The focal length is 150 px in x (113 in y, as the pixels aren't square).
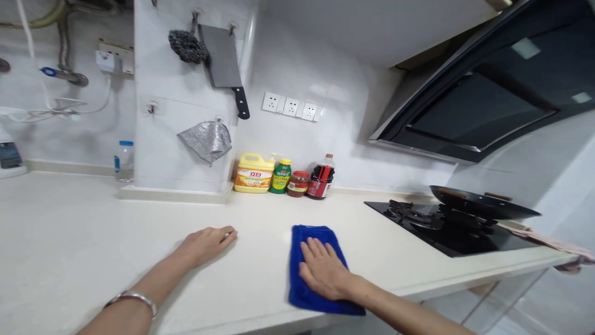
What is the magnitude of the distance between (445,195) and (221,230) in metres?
1.10

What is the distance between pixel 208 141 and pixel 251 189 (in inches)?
13.18

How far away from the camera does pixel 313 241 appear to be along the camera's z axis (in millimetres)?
402

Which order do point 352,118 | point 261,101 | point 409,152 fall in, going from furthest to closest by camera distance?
point 409,152 > point 352,118 > point 261,101

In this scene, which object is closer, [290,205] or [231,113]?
[231,113]

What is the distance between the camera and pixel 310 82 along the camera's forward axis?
2.130 feet

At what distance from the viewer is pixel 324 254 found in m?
0.35

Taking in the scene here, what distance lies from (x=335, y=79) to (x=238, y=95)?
0.48 metres

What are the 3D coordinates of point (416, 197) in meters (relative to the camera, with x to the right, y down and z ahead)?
(0.897, 0.313, 1.192)

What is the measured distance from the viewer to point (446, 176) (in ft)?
4.00

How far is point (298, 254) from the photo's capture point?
14.11 inches

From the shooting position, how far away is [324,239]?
0.42m

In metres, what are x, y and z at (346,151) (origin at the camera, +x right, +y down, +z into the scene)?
(0.243, -0.114, 0.823)

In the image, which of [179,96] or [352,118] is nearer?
[179,96]

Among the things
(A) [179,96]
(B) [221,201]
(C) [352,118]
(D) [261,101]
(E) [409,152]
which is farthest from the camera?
(E) [409,152]

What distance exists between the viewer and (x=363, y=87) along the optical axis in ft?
2.38

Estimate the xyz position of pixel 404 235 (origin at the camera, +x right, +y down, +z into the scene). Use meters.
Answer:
(0.373, 0.324, 0.550)

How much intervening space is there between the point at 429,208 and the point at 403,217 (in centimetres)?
85.6

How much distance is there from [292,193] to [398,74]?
3.024 ft

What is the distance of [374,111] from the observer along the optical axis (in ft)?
2.58

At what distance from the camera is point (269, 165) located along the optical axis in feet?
2.19

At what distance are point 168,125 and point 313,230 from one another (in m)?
0.58

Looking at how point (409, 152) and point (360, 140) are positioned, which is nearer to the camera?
point (360, 140)
